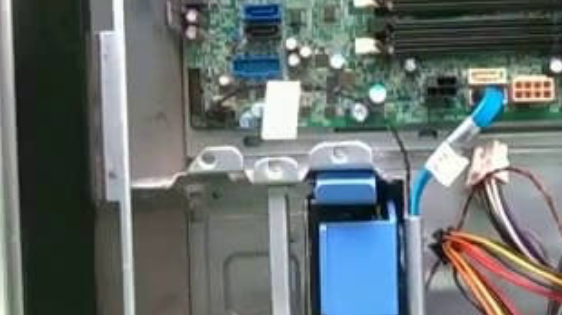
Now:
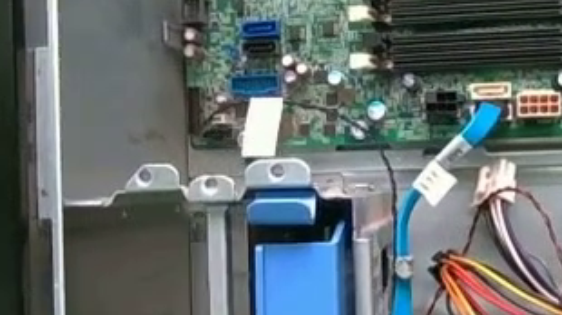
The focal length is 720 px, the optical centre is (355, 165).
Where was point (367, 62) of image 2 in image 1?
[372, 47]
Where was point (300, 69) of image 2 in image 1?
[303, 53]
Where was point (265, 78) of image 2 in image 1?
[266, 61]
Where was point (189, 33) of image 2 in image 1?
[191, 15]
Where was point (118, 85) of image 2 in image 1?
[134, 67]
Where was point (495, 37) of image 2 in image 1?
[491, 24]
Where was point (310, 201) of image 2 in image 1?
[371, 182]
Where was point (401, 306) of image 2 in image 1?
hidden
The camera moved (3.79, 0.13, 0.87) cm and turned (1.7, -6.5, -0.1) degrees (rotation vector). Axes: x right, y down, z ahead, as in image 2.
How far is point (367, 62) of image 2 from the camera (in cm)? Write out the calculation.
In image 1: (372, 47)
Lens distortion: small
Corrected for the turn = (372, 47) rotated by (-1.7, 6.5, 0.1) degrees = (454, 68)
Parallax in x = 454 - 367 = 87 px
Pixels from centre = 454 - 355 = 99 px
Depth = (focal length * move right - pixels from centre * move ahead) / parallax = (720 * 3.79 - 99 * 0.87) / 87 = (2728.8 - 86.13) / 87 = 2642.67 / 87 = 30.4 cm
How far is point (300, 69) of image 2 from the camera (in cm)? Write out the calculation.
In image 1: (303, 53)
Lens distortion: small
Corrected for the turn = (303, 53) rotated by (-1.7, 6.5, 0.1) degrees = (385, 75)
Parallax in x = 385 - 300 = 85 px
Pixels from centre = 385 - 355 = 30 px
Depth = (focal length * move right - pixels from centre * move ahead) / parallax = (720 * 3.79 - 30 * 0.87) / 85 = (2728.8 - 26.1) / 85 = 2702.7 / 85 = 31.8 cm
